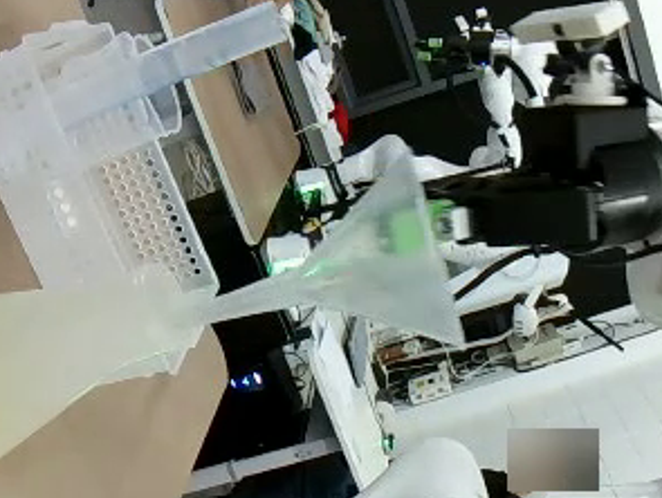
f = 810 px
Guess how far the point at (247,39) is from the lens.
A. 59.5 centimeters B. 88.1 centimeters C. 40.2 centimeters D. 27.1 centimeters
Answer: A. 59.5 centimeters
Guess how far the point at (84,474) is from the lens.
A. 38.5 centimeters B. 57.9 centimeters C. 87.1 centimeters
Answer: B. 57.9 centimeters
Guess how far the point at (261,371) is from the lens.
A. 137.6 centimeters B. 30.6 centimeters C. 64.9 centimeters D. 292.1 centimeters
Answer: D. 292.1 centimeters
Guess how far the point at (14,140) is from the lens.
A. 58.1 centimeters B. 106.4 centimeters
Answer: A. 58.1 centimeters
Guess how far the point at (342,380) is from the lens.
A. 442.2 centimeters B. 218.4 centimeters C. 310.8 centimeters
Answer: B. 218.4 centimeters
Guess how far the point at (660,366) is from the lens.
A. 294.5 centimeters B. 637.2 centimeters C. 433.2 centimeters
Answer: C. 433.2 centimeters
